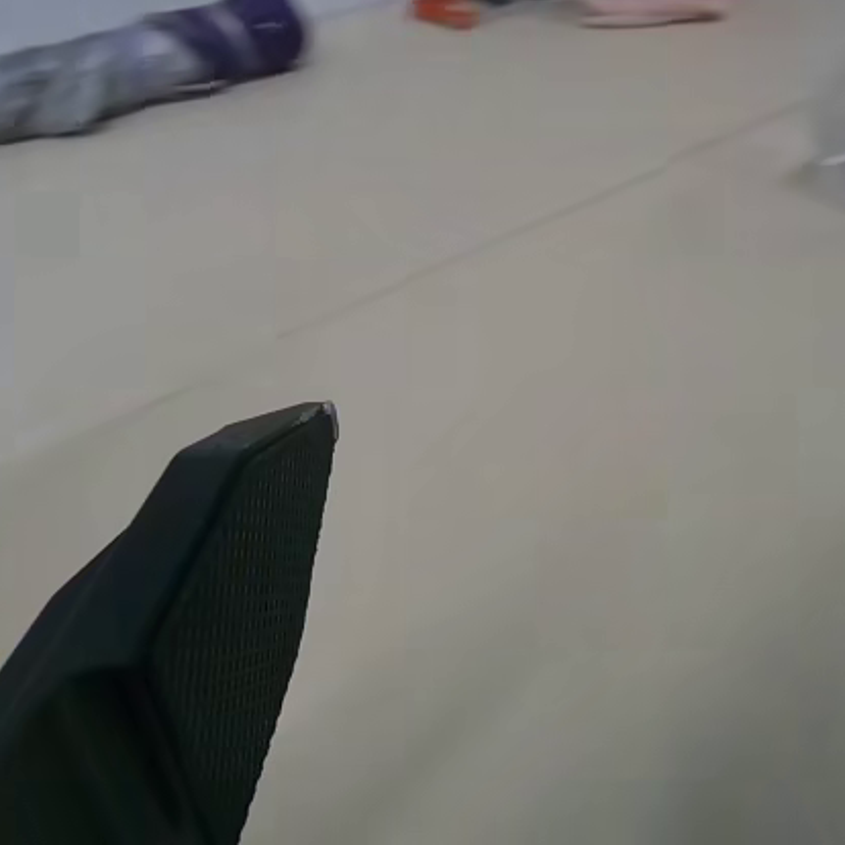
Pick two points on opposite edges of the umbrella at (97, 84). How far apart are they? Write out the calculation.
True size ≈ 4.7 cm
Endpoints: (82, 35), (108, 119)
Size in the image = √((108 − 82)² + (119 − 35)²) = 88 px
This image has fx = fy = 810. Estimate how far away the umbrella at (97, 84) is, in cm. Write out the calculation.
Distance from the camera = focal length × true size / size in the image = 810 × 4.7 / 88 = 43.3 cm
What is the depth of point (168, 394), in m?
0.248
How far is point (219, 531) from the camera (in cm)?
6.7
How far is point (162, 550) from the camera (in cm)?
6.4
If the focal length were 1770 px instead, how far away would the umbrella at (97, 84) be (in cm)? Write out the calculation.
Distance from the camera = focal length × true size / size in the image = 1770 × 4.7 / 88 = 94.5 cm
